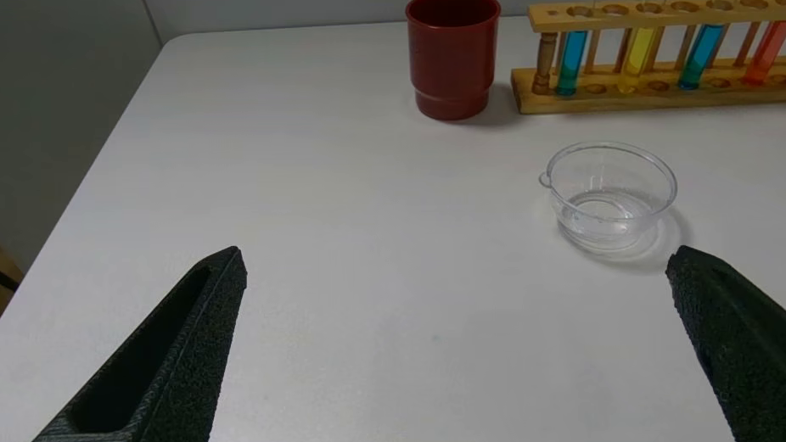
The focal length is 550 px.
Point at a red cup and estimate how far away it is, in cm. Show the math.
Pixel: (452, 81)
Opposite edges: (410, 55), (494, 55)
Span in the image = 494 - 410 = 84 px
Actual span ~ 7.3 cm
Distance = focal length * actual span / span in the image = 550 * 7.3 / 84 = 47.8 cm
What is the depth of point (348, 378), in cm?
32.6
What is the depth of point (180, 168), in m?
0.476
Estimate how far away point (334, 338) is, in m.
0.346
